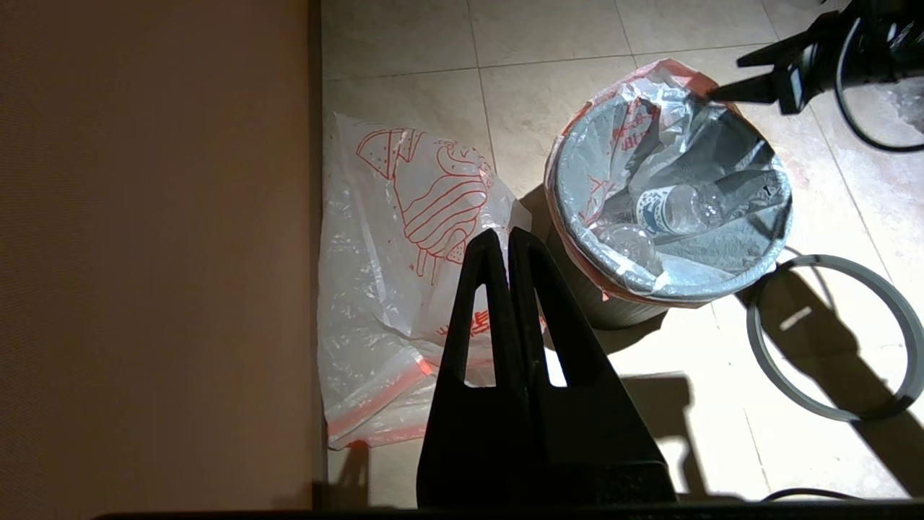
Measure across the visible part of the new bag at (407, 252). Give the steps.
Physical size ≈ 42.3 cm
Edge pixels: (376, 444), (428, 133)
Size in pixels = √((428 − 376)² + (444 − 133)²) = 315 px
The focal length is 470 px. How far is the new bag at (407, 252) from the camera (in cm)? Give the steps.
Distance from the camera = focal length × physical size / size in pixels = 470 × 42.3 / 315 = 63.1 cm
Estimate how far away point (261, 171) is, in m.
0.475
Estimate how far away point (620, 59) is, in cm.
94.0
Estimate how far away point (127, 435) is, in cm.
22.2
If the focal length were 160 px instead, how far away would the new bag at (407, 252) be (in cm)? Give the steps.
Distance from the camera = focal length × physical size / size in pixels = 160 × 42.3 / 315 = 21.5 cm
